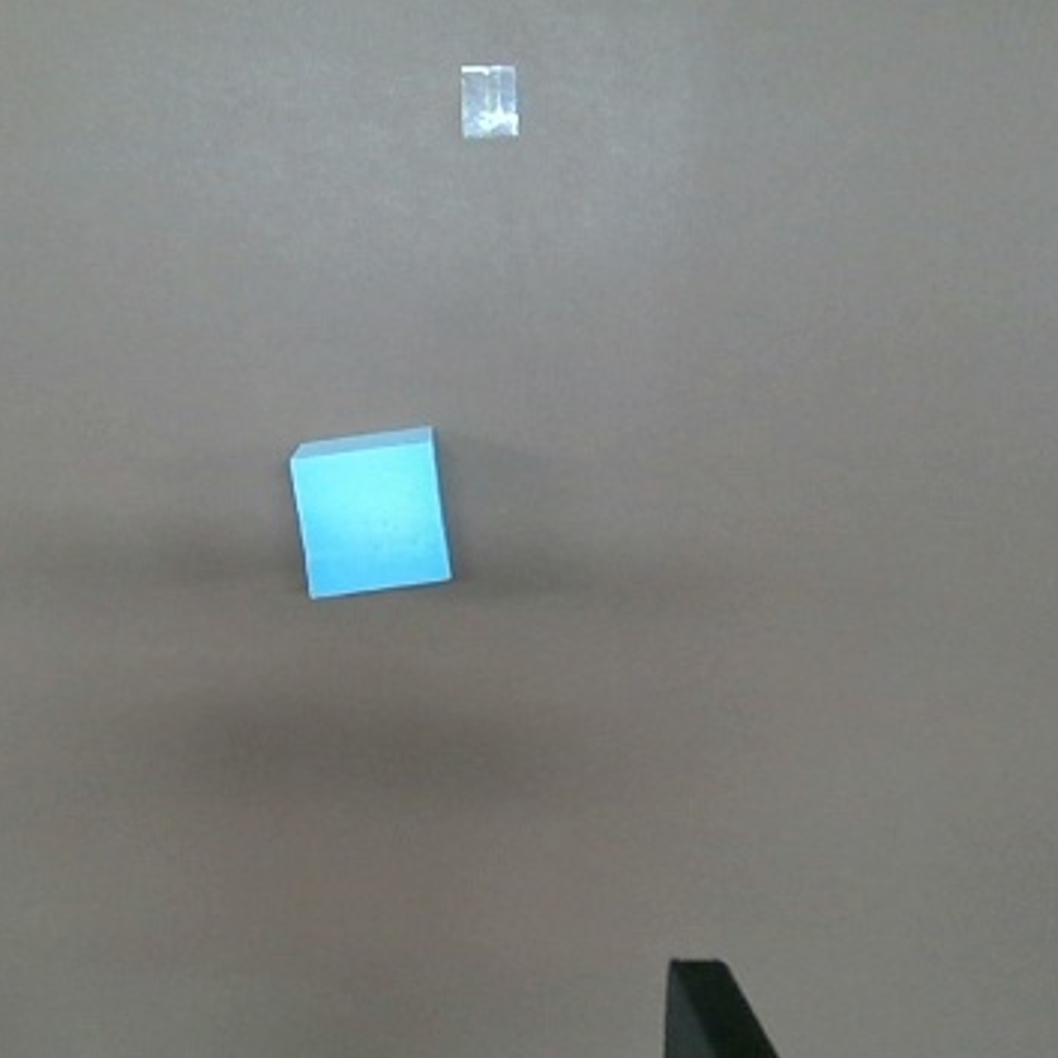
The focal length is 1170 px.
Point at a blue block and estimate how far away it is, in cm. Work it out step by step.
Location: (373, 514)
Edges: (298, 523), (441, 504)
Apparent size = √((441 − 298)² + (523 − 504)²) = 144 px
True size ≈ 6.0 cm
Distance from the camera = focal length × true size / apparent size = 1170 × 6.0 / 144 = 48.8 cm
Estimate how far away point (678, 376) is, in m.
0.535
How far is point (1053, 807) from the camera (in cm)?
57.9
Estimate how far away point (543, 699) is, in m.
0.568
